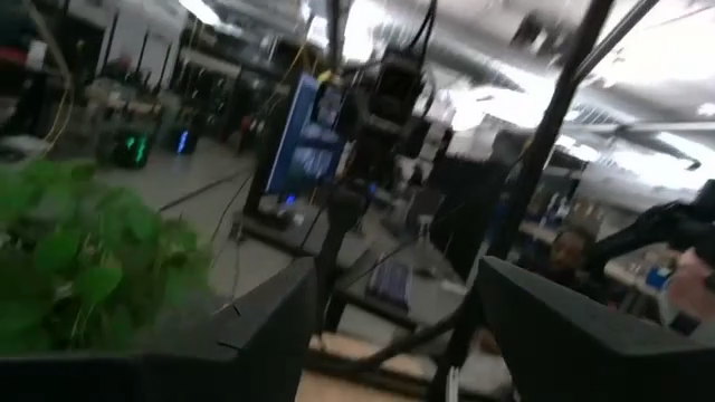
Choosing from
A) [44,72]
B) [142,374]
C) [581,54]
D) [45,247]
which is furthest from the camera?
[44,72]

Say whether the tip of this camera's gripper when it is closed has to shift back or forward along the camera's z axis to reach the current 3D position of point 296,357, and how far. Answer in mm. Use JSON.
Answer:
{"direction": "back", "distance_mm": 24}

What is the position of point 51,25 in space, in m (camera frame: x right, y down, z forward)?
(-3.027, -1.762, 3.517)

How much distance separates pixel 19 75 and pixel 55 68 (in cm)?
28.1

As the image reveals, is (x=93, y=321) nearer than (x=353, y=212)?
Yes

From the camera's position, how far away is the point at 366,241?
63.55 inches

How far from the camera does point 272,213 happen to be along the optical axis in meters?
1.26

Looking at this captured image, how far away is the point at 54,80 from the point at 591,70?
4605mm

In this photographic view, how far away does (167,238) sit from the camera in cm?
34.7

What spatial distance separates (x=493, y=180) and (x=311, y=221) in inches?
127.37

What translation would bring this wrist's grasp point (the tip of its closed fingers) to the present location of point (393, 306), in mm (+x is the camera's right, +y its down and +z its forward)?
(100, 317, 1081)

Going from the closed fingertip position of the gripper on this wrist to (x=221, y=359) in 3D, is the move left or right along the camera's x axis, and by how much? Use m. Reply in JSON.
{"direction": "left", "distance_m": 0.031}

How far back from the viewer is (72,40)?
3.70 meters

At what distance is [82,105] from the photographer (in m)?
3.84

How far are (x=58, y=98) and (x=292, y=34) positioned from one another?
2809 mm

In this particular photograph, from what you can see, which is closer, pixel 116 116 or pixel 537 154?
pixel 537 154

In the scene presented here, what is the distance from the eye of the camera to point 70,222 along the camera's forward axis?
26.4cm

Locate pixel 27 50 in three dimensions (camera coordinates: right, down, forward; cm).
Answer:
(-308.9, -142.7, 332.8)

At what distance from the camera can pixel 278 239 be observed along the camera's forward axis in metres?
1.20

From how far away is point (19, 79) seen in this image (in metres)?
3.37

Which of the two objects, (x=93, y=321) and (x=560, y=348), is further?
(x=93, y=321)

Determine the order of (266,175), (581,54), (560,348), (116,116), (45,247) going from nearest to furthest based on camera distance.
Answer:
(560,348) → (45,247) → (581,54) → (266,175) → (116,116)

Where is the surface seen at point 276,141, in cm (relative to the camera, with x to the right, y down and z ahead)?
(-27.0, -20.4, 116.5)

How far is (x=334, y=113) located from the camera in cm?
47.4

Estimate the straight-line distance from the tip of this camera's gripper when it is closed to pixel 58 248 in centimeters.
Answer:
26.2

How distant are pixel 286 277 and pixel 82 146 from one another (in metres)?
4.95

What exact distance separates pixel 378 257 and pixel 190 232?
123.9 cm
